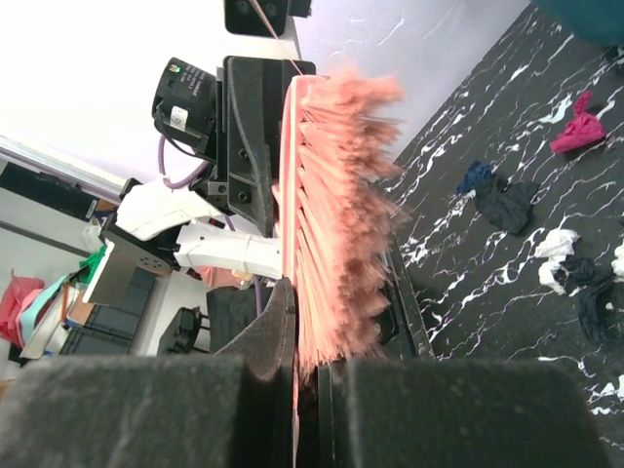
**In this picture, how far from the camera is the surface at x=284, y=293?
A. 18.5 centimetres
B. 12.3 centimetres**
B.

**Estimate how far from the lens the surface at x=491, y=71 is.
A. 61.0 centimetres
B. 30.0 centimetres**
A.

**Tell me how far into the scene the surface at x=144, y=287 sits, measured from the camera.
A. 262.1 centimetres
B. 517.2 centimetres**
A.

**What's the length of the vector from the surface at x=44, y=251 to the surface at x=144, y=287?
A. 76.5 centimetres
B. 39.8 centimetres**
A.

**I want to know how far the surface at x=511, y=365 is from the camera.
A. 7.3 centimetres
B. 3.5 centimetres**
B.

